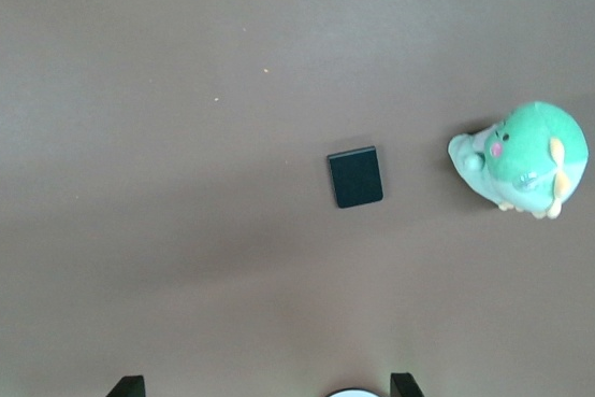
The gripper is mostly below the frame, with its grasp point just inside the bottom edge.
fingertips to the plush dinosaur, full move in tool frame pls
268 millimetres to the right, 99 millimetres up and 303 millimetres forward
